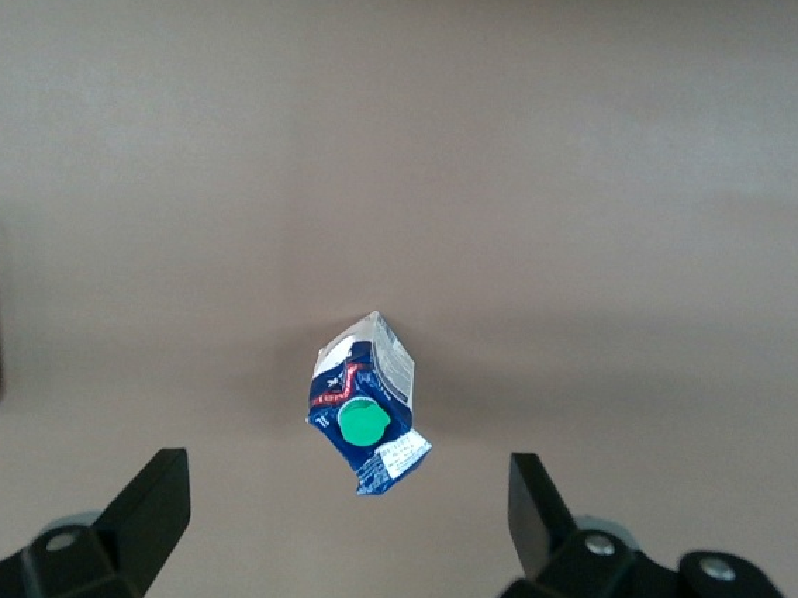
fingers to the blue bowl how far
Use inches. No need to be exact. I can't answer that: there isn't a blue bowl in the photo.
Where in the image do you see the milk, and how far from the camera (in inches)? (366, 404), 15 inches
